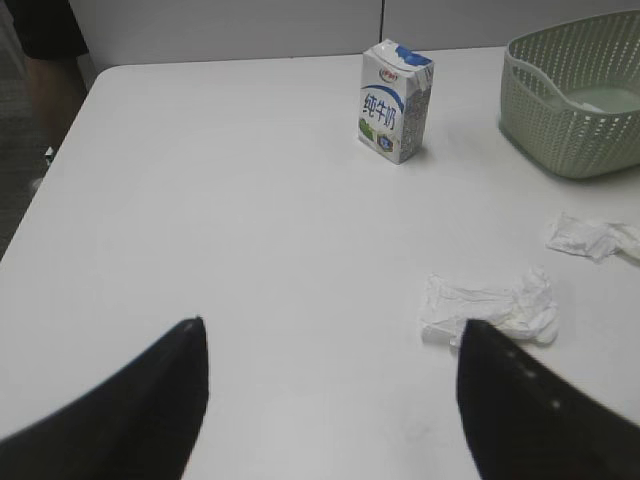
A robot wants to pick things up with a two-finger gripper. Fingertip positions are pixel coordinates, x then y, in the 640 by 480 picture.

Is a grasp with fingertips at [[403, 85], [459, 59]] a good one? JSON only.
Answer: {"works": false, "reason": "finger_hits_object"}

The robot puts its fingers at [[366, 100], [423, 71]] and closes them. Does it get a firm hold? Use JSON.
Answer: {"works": true}

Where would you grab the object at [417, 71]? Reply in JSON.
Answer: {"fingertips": [[356, 90], [439, 80]]}

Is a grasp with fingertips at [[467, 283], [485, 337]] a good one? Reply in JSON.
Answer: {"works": true}

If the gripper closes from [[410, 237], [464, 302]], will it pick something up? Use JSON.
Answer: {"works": false, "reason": "finger_hits_object"}

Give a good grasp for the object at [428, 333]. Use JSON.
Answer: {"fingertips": [[468, 276], [490, 345]]}

